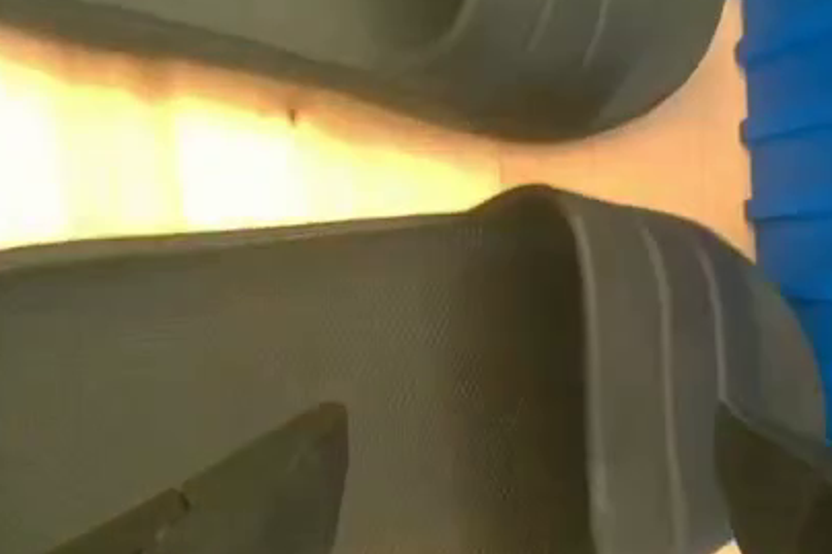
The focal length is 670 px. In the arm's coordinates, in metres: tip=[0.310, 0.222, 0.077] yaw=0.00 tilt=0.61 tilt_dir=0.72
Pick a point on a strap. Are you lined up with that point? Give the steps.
Strap: at (651, 466)
Going straight down, the gripper lands at: (401, 401)
Offset right in the image ≈ 0.050 m
Offset up in the image ≈ -0.015 m
Image right, in the arm's axes = (cos(yaw), sin(yaw)) = (cos(0.00), sin(0.00)) = (1.000, 0.000)
Image up, in the arm's axes = (-sin(yaw), cos(yaw)) = (0.000, 1.000)
Move = offset right * image right + offset up * image up = 0.050 * (1.000, 0.000) + (-0.015) * (0.000, 1.000) = (0.050, -0.015) m
Goal = tip + move = (0.310, 0.222) + (0.050, -0.015) = (0.360, 0.207) m
Length of the move = sqrt(0.050^2 + (-0.015)^2) = 0.052 m
Lined up (within 0.02 m)? 0.052 >= 0.02, so no
